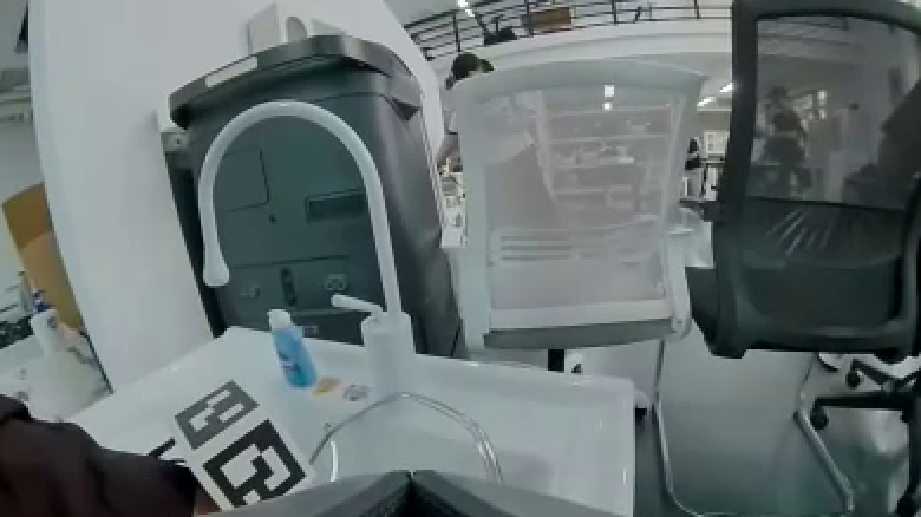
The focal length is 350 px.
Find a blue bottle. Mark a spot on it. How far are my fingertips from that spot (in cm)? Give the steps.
Where the fingertips would meet: pixel (393, 461), depth ≈ 10.7 cm
Blue bottle: pixel (291, 348), depth ≈ 47.1 cm
Ahead = object depth - fingertip depth = 47.1 - 10.7 = 36.4 cm
Right of the fingertips ≈ -16.2 cm
Down from the fingertips ≈ 2.1 cm
Straight-line distance = √(ahead² + right² + down²) = √(36.4² + (-16.2)² + 2.1²) = 39.9 cm
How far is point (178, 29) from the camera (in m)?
1.338
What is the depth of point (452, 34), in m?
4.968
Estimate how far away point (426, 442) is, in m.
0.376
